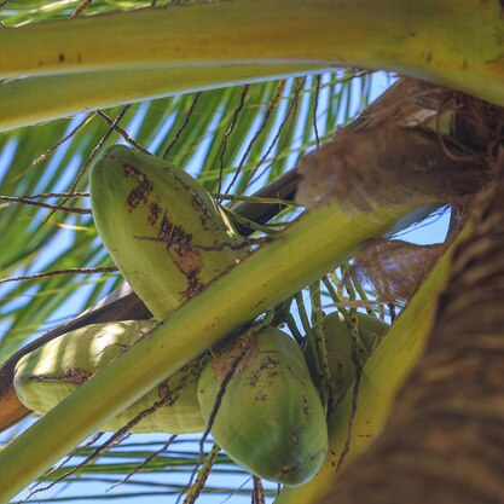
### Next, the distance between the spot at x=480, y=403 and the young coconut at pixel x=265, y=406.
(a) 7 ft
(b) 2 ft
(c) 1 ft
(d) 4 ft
(b)

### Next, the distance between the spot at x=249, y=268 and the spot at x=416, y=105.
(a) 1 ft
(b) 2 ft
(a)

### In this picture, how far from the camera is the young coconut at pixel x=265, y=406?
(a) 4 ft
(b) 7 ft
(b)

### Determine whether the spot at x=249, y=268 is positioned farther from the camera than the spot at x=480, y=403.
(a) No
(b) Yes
(b)

